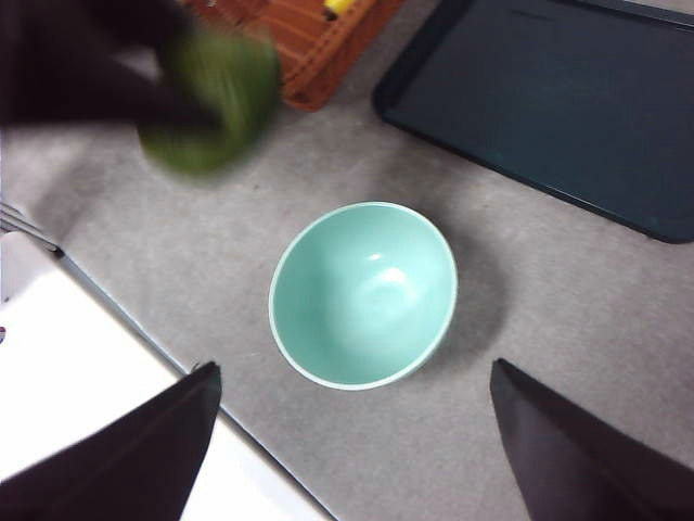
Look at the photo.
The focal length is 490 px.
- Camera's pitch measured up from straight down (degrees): 30°
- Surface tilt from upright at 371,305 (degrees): 87°
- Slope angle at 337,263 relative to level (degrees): 58°
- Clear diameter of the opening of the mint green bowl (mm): 113 millimeters
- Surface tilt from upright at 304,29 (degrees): 87°
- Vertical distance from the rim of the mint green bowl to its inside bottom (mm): 53 millimeters
